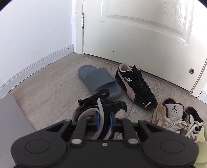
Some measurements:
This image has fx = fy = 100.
In the real scene, the white door at pixel x=142, y=32 and point x=95, y=55 are separated by 14 inches, point to point.
The camera sees the black Puma sneaker at pixel x=136, y=86 at a depth of 15 inches.
The distance from the camera to the white door at pixel x=142, y=32 is 16 inches.
In camera coordinates, point x=179, y=123 has a depth of 8 inches.
The distance from the camera to the grey slide at pixel x=99, y=81 is 15 inches.
Point x=61, y=93 is at a depth of 15 inches.
